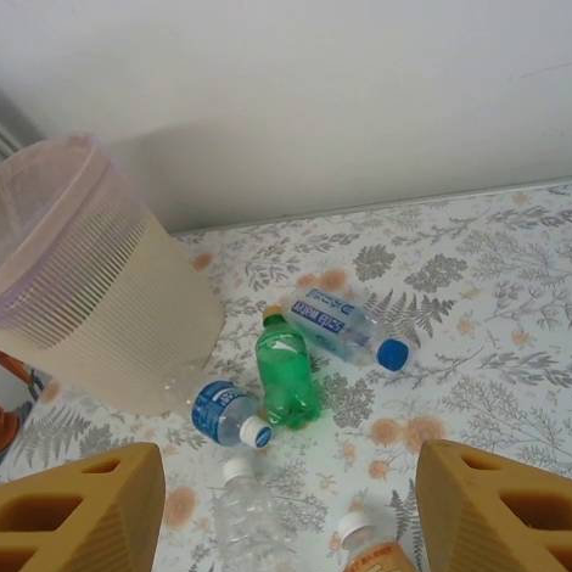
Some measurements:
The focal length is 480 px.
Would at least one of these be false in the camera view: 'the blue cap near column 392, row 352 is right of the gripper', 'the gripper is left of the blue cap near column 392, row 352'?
no
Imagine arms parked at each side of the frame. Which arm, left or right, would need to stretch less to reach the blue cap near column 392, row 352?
right
